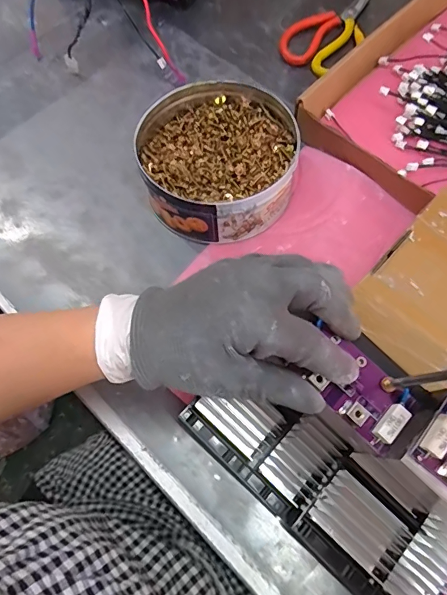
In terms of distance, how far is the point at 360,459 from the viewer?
30.6 centimetres

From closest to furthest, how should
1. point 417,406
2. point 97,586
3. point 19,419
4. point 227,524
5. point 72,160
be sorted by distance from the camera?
point 97,586 < point 417,406 < point 227,524 < point 72,160 < point 19,419

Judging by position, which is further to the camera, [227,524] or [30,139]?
[30,139]

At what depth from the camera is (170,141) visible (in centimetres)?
44.0

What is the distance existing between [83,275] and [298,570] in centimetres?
30.3

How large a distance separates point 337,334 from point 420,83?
1.092 ft

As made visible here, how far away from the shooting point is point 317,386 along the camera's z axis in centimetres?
25.4

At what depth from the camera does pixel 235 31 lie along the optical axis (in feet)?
1.742

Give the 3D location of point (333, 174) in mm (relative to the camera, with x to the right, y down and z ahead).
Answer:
(109, -122, 431)

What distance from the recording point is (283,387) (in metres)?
0.248

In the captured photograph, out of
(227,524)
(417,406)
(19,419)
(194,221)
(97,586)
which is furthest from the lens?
(19,419)

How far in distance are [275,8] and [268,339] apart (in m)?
0.509

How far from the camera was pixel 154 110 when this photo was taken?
41.3 centimetres

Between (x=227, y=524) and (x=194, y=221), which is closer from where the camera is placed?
(x=227, y=524)

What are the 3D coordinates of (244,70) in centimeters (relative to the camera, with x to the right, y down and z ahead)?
(2.5, -27.1, 52.1)

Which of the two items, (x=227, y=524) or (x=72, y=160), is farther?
(x=72, y=160)

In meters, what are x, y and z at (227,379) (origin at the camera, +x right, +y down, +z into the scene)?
(0.002, 0.046, 0.246)

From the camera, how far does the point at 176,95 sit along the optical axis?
1.387 ft

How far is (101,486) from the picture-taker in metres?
0.466

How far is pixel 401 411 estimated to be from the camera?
25.2cm

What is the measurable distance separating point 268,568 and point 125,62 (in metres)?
0.549

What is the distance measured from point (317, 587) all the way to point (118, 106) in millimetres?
505

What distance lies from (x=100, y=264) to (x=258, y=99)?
22.5 cm
